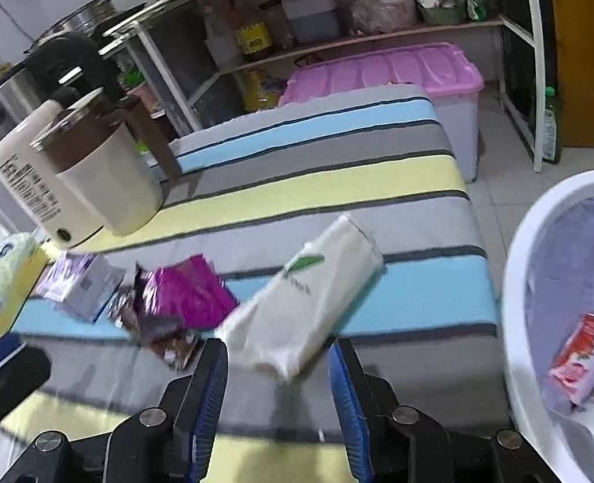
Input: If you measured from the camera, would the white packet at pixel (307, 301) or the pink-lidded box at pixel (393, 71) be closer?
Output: The white packet
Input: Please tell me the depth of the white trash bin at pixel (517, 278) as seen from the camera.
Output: 6.3 inches
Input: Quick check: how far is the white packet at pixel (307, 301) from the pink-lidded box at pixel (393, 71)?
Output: 35.1 inches
